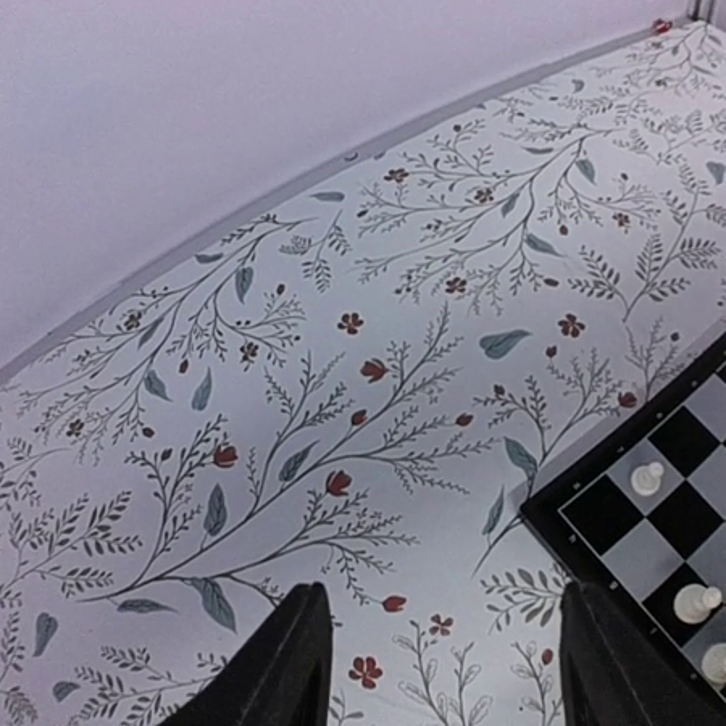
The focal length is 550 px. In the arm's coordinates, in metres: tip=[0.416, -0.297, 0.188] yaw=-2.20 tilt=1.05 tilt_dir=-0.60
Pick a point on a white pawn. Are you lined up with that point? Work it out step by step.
White pawn: at (694, 604)
Going straight down, the gripper lands at: (466, 644)
Error right in the image ~ 0.111 m
Error up in the image ~ 0.009 m
Image right, in the arm's axes = (cos(yaw), sin(yaw)) = (cos(-2.20), sin(-2.20)) = (-0.589, -0.808)
Image up, in the arm's axes = (-sin(yaw), cos(yaw)) = (0.808, -0.589)
Move = error right * image right + error up * image up = 0.111 * (-0.589, -0.808) + 0.009 * (0.808, -0.589) = (-0.058, -0.095) m
New position = tip + move = (0.416, -0.297) + (-0.058, -0.095) = (0.358, -0.392) m
Distance to move = sqrt((-0.058)**2 + (-0.095)**2) = 0.111 m
Lined up (within 0.02 m)? 0.111 >= 0.02, so no
